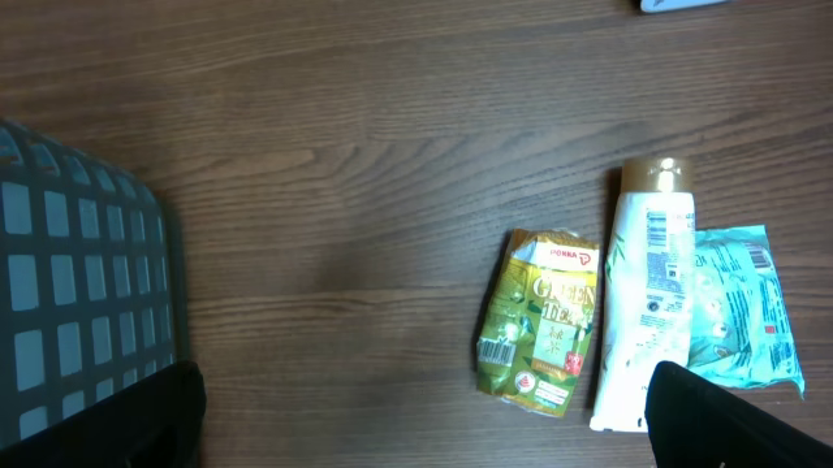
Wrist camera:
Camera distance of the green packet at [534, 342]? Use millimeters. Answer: Approximately 310mm.
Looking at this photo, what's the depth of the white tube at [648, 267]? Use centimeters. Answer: Approximately 30.9cm.
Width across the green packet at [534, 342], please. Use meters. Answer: Approximately 0.075m.
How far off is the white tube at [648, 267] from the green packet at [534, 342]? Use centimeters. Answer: Approximately 10.1cm.
